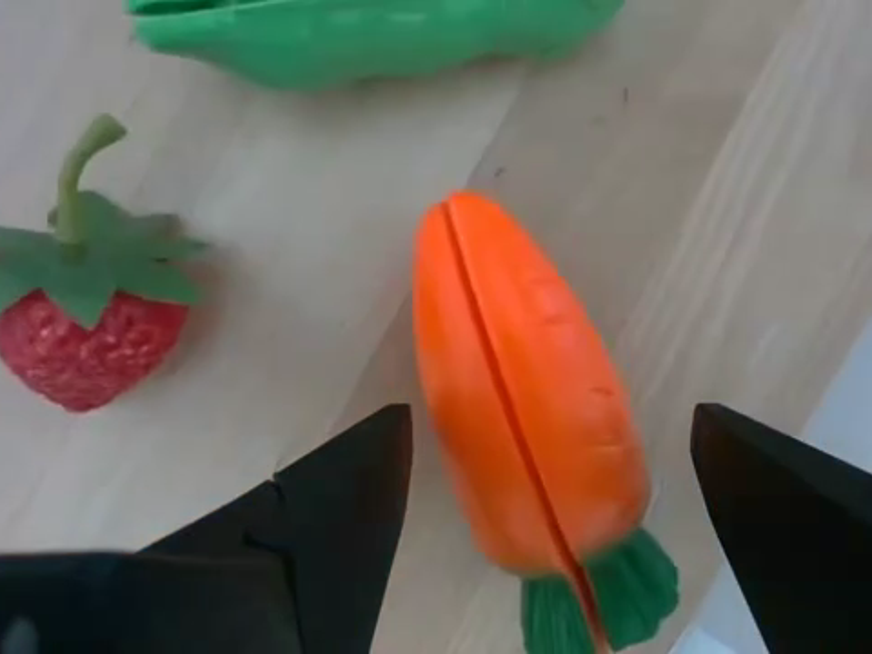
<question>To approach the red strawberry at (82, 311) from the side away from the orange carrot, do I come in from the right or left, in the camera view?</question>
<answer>left</answer>
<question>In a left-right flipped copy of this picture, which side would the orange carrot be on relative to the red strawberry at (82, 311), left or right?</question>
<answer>left</answer>
